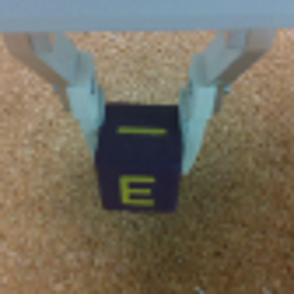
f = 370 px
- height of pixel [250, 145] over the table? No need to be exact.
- Approximately 0 mm.
